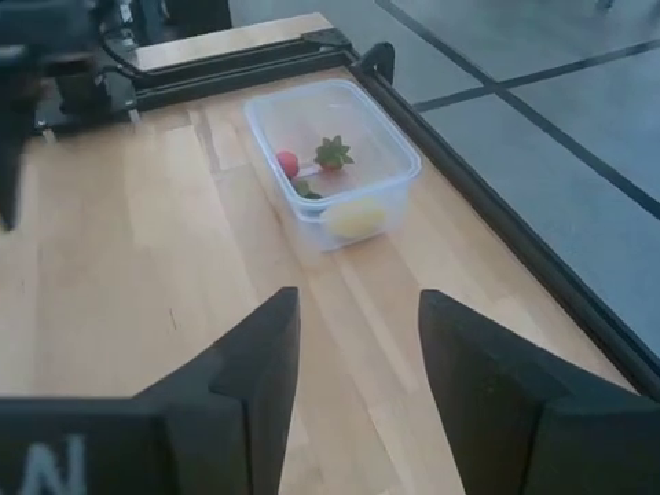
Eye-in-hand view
Input: So how far is the point at (510, 413) from the point at (369, 274), in centimetres? No need to be exact. Return JSON.
Output: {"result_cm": 35}
Input: Is the point at (655, 261) less than 300 cm from the camera? Return JSON.
Output: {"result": true}
Input: Can you see whether the point at (153, 127) or the point at (167, 354) is farther from the camera? Return JSON.
Output: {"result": "point at (153, 127)"}
Input: What is the true 3D distance from the point at (633, 145) to the point at (167, 354), in centimetres? No need to be exact. Return JSON.
Output: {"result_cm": 219}
